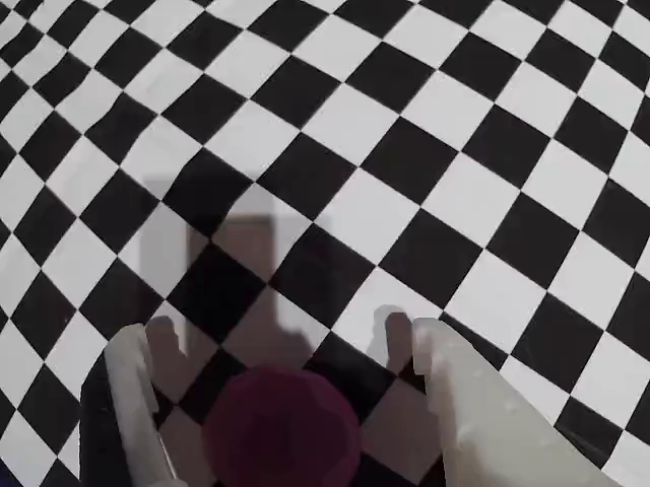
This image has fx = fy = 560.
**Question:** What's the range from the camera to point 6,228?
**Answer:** about 14.5 cm

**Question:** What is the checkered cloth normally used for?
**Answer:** Covering a table or other surface

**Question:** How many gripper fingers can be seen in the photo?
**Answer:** Two gripper fingers can be seen.

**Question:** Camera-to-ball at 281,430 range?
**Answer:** about 10.3 cm

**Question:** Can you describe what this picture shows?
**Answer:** Two pale gripper fingers reach over a black-and-white checkered surface, with a dark pink rounded, faceted object between them in shadow.

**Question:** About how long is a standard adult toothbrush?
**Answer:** About 19 centimetres

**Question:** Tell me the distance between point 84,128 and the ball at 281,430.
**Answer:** about 11.7 cm

